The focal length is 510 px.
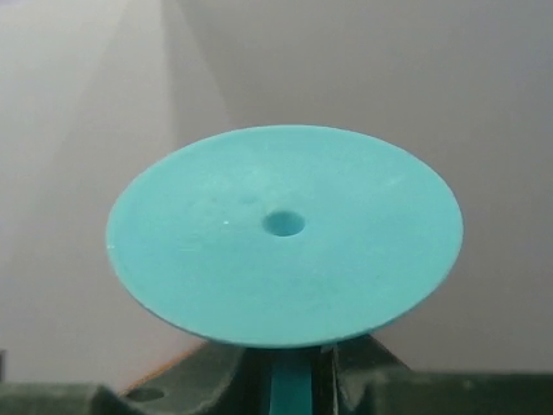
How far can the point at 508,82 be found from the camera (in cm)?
52.1

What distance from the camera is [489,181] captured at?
0.599 metres

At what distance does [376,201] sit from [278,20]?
29.67 inches

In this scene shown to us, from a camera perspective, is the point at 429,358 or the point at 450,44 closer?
the point at 450,44

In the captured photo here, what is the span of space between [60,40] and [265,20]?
1.134 ft

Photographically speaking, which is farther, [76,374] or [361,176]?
[76,374]

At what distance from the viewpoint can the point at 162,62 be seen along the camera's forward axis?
3.149ft

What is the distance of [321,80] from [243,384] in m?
0.745

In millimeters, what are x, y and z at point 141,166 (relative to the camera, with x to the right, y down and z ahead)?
(-239, -73, 940)

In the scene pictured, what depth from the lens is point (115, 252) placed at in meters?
0.101

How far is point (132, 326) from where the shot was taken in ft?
3.037

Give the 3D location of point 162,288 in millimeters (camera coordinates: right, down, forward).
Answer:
(-21, 15, 95)

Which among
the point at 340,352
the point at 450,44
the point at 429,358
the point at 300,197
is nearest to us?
the point at 340,352

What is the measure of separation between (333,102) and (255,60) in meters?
0.202

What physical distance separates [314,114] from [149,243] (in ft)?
2.486

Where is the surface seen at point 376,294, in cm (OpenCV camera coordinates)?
(1.8, 1.6, 9.2)

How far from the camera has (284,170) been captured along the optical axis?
0.405ft

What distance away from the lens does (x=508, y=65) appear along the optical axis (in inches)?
20.20

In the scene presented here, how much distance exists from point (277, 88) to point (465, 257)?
1.417ft

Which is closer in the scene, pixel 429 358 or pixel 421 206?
pixel 421 206

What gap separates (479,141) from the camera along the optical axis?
0.586 metres

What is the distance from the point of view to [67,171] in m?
0.892

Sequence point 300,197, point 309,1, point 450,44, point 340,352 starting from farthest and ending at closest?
point 309,1, point 450,44, point 300,197, point 340,352
